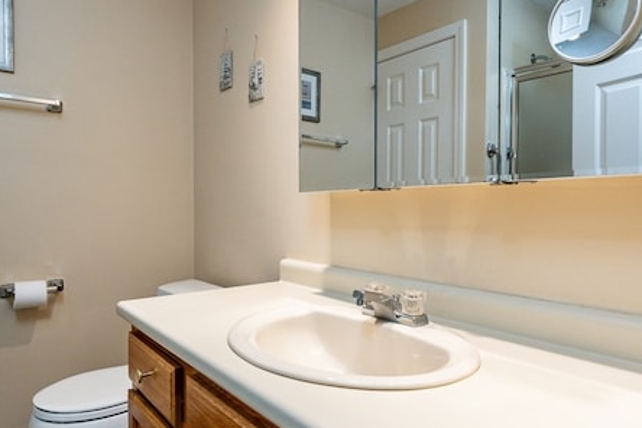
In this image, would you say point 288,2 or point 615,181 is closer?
point 615,181

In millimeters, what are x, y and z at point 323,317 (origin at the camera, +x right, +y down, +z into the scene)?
(5, 250, 996)

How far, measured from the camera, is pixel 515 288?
852 millimetres

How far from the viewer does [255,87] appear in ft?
5.36

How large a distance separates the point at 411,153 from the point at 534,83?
31 cm

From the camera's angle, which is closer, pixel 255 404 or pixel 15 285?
pixel 255 404

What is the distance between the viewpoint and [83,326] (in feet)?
5.92

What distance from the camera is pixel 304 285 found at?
1.34 meters

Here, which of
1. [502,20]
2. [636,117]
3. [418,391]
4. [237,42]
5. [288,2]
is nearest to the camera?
[418,391]

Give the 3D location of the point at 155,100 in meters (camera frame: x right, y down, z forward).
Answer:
(-0.79, -0.53, 2.01)

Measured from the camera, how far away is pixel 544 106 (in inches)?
32.5

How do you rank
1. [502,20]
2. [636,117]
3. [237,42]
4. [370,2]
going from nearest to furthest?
[636,117], [502,20], [370,2], [237,42]

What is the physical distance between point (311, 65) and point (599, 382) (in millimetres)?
1133

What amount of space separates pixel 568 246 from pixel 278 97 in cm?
107

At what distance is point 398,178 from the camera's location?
3.56ft

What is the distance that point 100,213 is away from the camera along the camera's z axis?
185 cm

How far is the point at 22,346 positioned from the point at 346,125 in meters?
1.56

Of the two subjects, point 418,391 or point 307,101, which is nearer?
point 418,391

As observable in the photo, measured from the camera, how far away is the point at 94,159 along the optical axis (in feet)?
6.03

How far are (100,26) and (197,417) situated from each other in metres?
1.76

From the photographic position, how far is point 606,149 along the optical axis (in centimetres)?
73

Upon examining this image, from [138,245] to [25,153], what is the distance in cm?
57

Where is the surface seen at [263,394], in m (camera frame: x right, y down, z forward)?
(-0.08, 0.25, 0.57)
